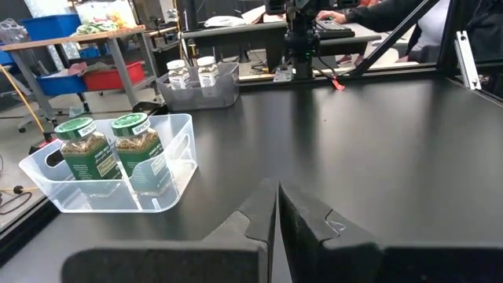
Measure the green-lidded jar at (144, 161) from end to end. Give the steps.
True size ≈ 10.8 cm
Endpoints: (127, 115), (157, 195)
Size in pixels = sqrt((157 - 127)^2 + (195 - 115)^2) = 85 px
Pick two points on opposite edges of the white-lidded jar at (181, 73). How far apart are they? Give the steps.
True size ≈ 5.5 cm
Endpoints: (168, 76), (189, 72)
Size in pixels = sqrt((189 - 168)^2 + (76 - 72)^2) = 21 px
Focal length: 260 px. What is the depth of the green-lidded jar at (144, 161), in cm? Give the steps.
Depth = focal length * true size / size in pixels = 260 * 10.8 / 85 = 33.0 cm
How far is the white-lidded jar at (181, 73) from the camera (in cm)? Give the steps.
Depth = focal length * true size / size in pixels = 260 * 5.5 / 21 = 68.1 cm
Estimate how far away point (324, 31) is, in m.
0.959
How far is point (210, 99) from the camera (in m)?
0.629
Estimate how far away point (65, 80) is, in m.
3.012
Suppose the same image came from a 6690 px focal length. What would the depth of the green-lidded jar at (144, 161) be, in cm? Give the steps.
Depth = focal length * true size / size in pixels = 6690 * 10.8 / 85 = 850.0 cm
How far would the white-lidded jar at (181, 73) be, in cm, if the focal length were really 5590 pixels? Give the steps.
Depth = focal length * true size / size in pixels = 5590 * 5.5 / 21 = 1464.0 cm
